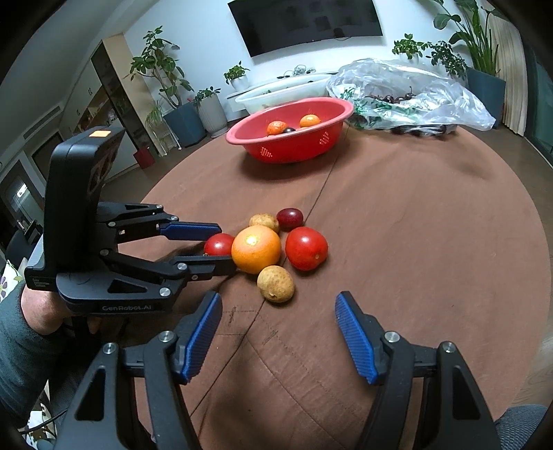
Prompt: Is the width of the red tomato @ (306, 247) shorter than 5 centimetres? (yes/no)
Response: Yes.

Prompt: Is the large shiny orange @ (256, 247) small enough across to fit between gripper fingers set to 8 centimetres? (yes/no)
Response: Yes.

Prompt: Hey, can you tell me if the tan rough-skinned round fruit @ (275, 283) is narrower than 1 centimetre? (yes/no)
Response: No.

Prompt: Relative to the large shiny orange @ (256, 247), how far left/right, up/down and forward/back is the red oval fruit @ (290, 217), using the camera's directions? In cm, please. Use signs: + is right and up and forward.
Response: (+2.7, +2.5, +3.2)

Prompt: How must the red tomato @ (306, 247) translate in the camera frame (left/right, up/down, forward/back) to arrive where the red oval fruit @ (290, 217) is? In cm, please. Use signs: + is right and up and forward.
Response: (-0.9, +2.5, +3.8)

